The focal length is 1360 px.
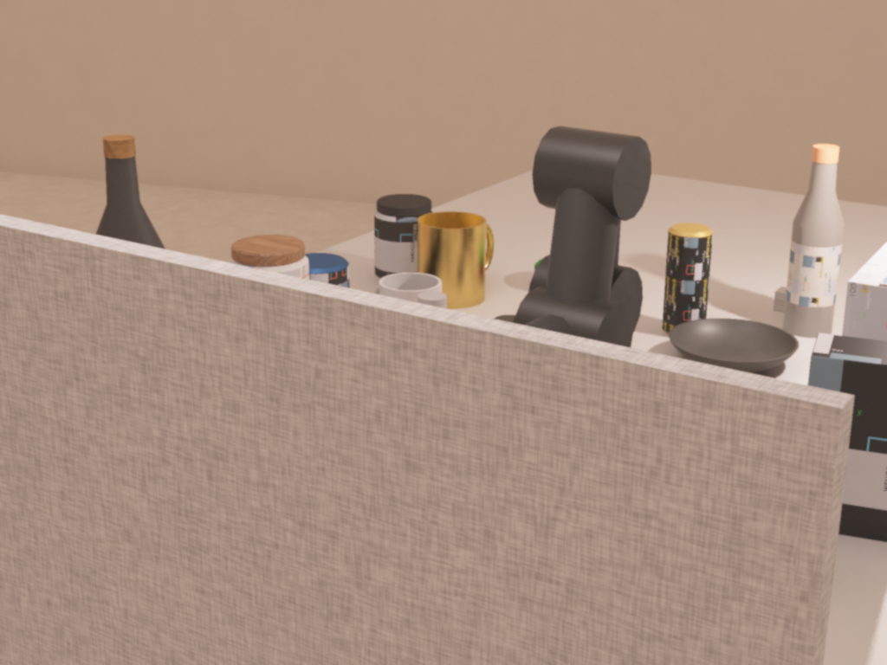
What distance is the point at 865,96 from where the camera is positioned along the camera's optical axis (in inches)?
172.84

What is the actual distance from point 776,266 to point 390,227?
0.564 meters

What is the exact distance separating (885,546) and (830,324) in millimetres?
544

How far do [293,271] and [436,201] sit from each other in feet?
11.527

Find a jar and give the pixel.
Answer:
(398, 232)

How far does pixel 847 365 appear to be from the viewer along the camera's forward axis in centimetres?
113.8

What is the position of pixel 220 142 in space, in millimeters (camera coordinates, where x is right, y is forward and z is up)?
(-843, 5144, 719)

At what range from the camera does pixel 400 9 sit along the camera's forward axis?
4.764 meters

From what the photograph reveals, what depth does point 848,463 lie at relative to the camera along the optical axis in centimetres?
116.5

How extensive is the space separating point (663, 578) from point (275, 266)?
815mm

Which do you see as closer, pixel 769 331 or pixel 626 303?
pixel 626 303

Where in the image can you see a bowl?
(734, 343)

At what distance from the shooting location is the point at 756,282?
1.875m

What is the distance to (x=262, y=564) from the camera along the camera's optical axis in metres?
0.902

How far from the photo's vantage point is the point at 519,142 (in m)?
4.790

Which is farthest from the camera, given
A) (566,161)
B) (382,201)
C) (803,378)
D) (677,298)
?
(382,201)

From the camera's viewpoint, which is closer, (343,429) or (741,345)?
(343,429)

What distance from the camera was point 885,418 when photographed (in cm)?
114.1

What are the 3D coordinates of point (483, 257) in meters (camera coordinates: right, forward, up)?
(0.052, 1.767, 0.097)
